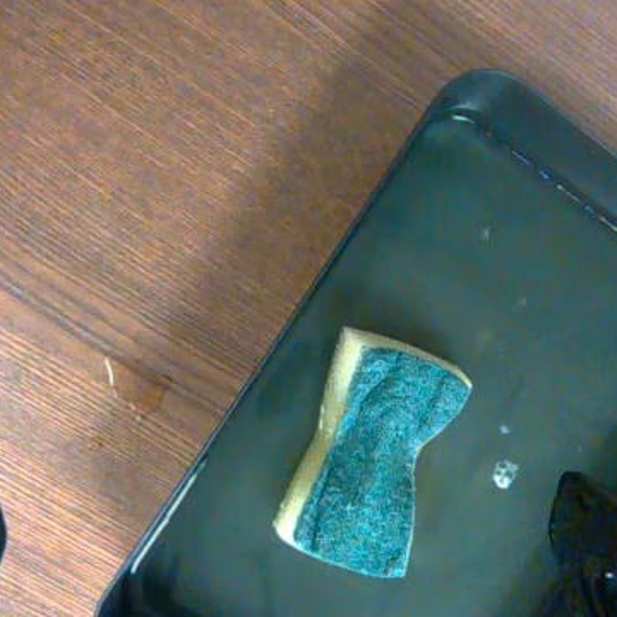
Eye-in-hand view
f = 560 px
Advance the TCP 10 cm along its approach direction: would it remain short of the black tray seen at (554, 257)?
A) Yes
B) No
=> A
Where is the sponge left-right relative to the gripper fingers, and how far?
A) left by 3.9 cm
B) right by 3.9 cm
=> B
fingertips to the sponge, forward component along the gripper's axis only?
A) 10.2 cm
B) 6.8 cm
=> A
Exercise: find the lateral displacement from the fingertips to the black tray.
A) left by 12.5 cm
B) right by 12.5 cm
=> B
